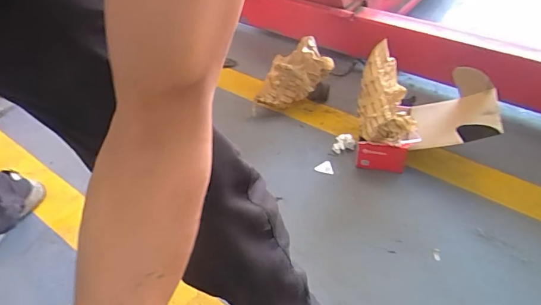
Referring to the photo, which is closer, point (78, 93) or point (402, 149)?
point (78, 93)

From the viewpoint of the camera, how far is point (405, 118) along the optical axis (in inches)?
36.98

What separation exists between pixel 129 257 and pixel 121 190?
5.0 cm

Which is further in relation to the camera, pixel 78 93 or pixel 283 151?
pixel 283 151

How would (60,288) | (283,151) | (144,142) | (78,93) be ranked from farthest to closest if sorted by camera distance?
1. (283,151)
2. (60,288)
3. (78,93)
4. (144,142)

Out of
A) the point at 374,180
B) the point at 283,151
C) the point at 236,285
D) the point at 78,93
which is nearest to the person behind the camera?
the point at 78,93

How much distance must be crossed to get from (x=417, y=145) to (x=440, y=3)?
0.813 meters

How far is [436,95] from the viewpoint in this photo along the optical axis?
124.4cm

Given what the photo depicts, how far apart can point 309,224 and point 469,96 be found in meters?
0.498

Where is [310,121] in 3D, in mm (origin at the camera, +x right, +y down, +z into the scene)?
(119, -94, 1238)

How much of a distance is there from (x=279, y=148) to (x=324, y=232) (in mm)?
282

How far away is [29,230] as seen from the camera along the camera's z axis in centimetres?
102.1

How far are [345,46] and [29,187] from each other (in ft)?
3.191

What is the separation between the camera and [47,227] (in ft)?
3.360

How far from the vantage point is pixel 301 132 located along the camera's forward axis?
118.4 centimetres

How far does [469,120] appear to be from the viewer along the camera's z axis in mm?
933

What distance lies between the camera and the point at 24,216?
102.4 cm

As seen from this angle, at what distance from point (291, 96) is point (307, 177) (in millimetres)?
267

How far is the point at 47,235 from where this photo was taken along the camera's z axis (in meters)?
1.014

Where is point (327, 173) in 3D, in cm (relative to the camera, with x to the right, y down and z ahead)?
(14.7, 5.3, 107.1)

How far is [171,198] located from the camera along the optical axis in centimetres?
31.0

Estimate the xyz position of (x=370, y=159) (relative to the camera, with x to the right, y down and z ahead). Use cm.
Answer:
(24.9, 1.9, 103.2)

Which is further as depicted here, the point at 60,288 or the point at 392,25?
the point at 392,25
